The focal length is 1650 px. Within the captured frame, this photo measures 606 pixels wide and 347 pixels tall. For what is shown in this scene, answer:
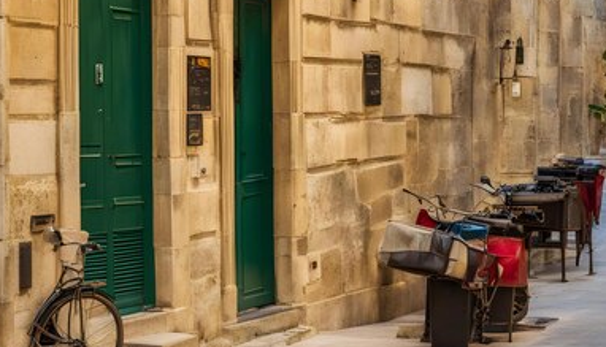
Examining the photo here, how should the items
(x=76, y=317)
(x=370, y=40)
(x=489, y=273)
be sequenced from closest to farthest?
(x=76, y=317) < (x=489, y=273) < (x=370, y=40)

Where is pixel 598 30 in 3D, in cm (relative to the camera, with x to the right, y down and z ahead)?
(687, -332, 3827)

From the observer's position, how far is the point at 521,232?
14107 millimetres

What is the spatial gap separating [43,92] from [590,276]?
1167cm

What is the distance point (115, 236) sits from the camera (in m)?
10.7

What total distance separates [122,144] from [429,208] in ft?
21.5

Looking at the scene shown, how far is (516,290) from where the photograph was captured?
551 inches

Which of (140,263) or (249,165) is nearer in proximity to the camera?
(140,263)

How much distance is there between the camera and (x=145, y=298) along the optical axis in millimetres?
10994

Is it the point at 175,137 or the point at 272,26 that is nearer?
the point at 175,137

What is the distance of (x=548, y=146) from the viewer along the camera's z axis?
99.5ft

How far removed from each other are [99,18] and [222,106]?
1.76 m

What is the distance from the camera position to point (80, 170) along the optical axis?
10.0 m

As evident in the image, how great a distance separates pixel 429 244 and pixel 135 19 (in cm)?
272

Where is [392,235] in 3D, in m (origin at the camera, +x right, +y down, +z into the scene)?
(0.65, 0.45, 12.01)

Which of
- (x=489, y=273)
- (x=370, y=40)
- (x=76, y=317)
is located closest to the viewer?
(x=76, y=317)

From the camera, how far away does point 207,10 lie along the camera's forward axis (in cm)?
1170

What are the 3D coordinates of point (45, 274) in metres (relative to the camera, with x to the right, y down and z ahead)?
(-1.46, 0.58, 9.43)

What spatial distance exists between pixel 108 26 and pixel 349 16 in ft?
15.0

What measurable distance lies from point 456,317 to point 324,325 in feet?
6.41

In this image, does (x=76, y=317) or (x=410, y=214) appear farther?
(x=410, y=214)

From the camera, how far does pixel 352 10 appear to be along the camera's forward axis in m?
14.9

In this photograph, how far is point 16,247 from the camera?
9.14m
